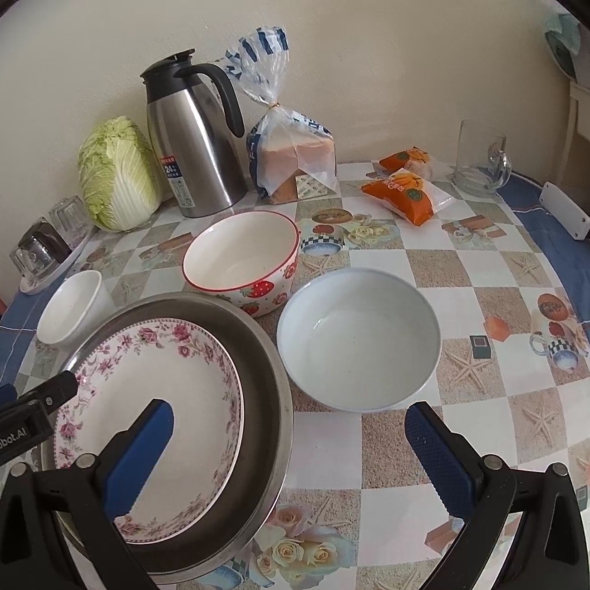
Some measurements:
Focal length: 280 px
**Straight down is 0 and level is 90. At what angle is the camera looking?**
42 degrees

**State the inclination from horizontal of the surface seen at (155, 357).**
24 degrees

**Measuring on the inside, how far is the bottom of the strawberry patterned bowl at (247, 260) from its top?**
0.057 m

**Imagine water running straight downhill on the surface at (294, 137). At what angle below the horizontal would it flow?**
38 degrees

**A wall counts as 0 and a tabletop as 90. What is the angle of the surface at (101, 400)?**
69 degrees

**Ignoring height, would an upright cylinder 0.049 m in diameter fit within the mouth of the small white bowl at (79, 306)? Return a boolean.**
true

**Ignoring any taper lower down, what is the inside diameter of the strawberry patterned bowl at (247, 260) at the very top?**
0.109 m

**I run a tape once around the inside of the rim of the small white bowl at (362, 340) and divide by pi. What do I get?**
0.105 m

